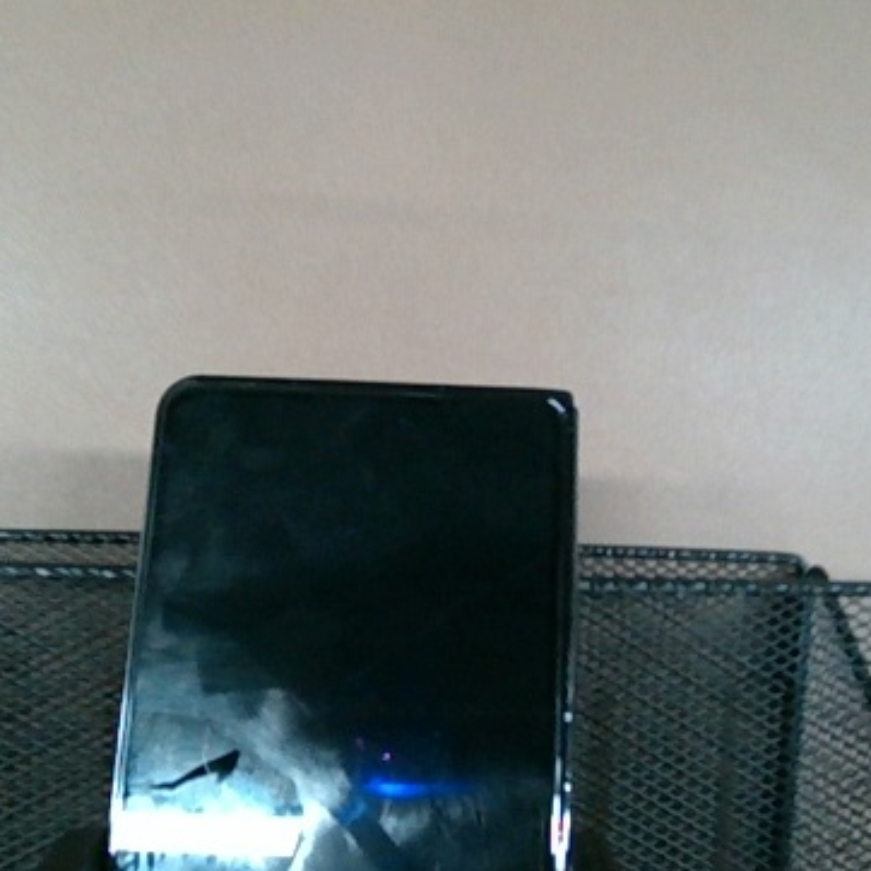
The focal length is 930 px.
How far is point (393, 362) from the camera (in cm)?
25.0
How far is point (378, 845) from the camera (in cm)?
14.1
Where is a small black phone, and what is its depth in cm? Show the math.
Pixel: (340, 812)
Opposite edges: (120, 736), (560, 746)
Size in the image = √((560 - 120)² + (746 - 736)²) = 440 px
Real size ≈ 6.8 cm
Depth = focal length · real size / size in the image = 930 · 6.8 / 440 = 14.4 cm
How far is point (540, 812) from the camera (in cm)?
14.1
